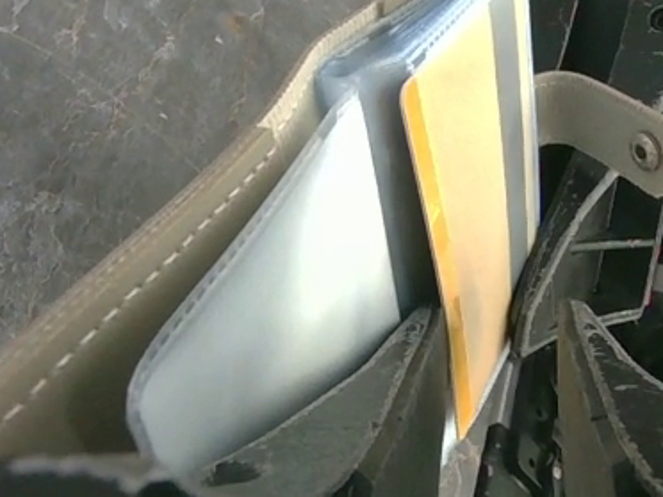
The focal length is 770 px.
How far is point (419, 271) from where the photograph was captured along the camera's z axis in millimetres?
135

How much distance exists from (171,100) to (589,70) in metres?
0.228

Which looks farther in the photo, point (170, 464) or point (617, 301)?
point (617, 301)

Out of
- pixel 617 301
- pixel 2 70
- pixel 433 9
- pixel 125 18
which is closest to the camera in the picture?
pixel 433 9

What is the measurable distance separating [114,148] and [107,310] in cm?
27.7

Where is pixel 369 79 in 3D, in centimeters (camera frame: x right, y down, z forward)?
(0.6, -2.4, 11.1)

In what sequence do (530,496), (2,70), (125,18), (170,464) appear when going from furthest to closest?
(530,496) → (125,18) → (2,70) → (170,464)

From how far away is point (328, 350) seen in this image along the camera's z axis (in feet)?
0.386

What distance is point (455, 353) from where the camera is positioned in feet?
0.480

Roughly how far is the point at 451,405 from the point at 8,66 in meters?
0.262

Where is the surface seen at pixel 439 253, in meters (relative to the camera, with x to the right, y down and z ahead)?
(0.019, 0.001, 0.132)

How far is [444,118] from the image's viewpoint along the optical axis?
124mm

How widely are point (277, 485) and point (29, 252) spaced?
0.867 feet

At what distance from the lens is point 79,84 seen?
0.361 m

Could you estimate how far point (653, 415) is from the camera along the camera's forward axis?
0.083 m

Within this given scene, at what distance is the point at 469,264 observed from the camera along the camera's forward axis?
147 millimetres

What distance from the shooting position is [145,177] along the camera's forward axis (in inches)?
14.35

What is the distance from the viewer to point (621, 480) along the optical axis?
0.063m

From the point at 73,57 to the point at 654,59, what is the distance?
0.255 m

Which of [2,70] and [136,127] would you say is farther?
[136,127]

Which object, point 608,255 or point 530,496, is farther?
point 530,496

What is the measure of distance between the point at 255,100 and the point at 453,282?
315 millimetres

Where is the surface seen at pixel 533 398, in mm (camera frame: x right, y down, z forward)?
(134, 100, 499)
